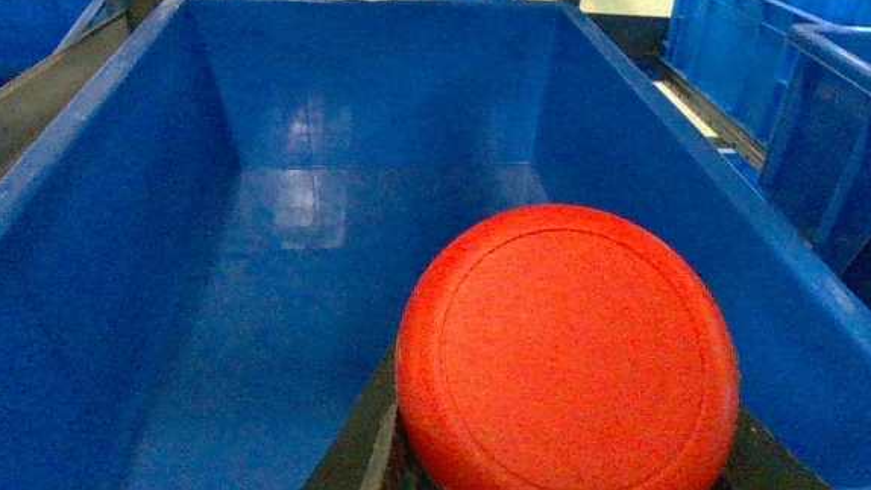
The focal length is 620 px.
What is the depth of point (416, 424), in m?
0.06
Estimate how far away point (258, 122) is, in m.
0.58
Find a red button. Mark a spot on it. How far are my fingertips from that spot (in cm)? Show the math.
Where the fingertips would meet: at (525, 328), depth ≈ 10.0 cm
Red button: at (568, 366), depth ≈ 6.5 cm
Ahead = object depth - fingertip depth = 6.5 - 10.0 = -3.5 cm
Right of the fingertips ≈ 0.1 cm
Down from the fingertips ≈ -0.4 cm
Straight-line distance = sqrt(ahead^2 + right^2 + down^2) = sqrt((-3.5)^2 + 0.1^2 + (-0.4)^2) = 3.5 cm
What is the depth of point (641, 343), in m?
0.07
